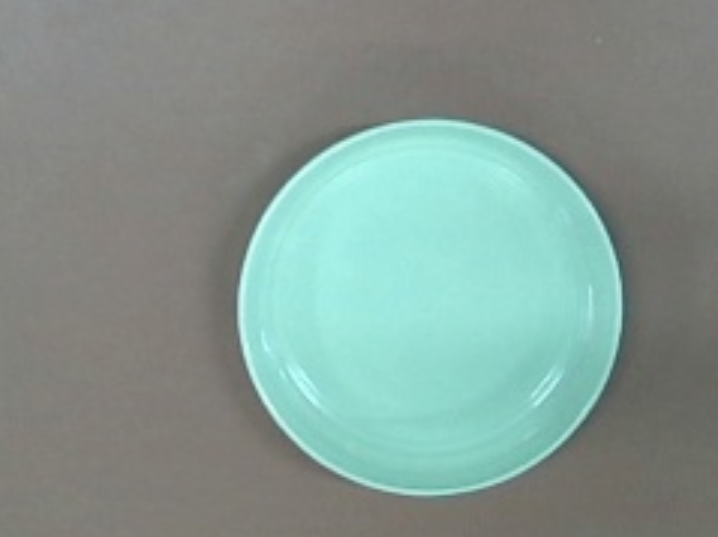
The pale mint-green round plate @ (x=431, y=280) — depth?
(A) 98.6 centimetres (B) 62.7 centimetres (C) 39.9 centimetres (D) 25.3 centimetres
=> (B)
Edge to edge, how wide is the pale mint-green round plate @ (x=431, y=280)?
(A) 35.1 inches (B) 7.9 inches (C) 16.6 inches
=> (B)
